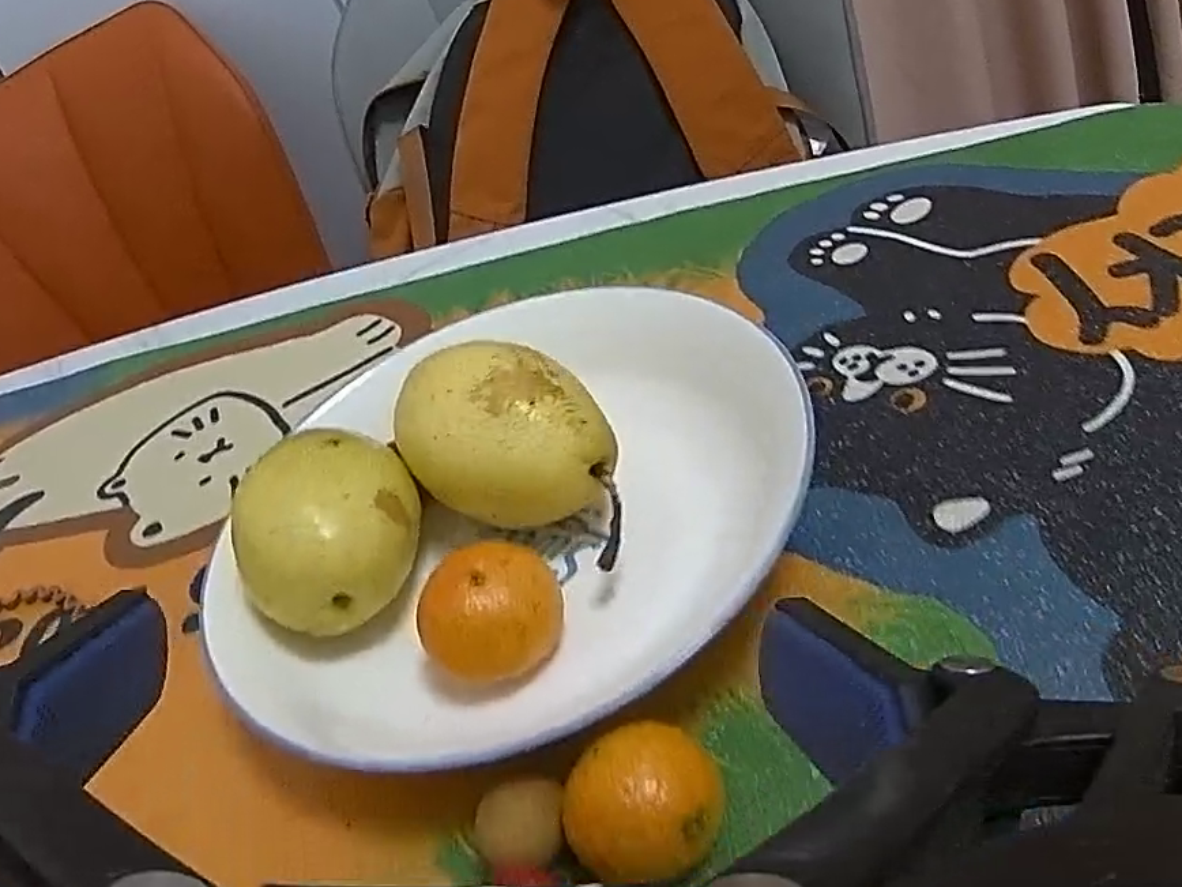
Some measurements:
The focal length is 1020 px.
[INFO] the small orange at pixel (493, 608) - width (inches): 1.7
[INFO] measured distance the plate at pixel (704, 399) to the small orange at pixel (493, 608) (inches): 4.2
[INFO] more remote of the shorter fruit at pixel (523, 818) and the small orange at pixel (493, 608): small orange
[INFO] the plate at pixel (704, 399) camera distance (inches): 13.0
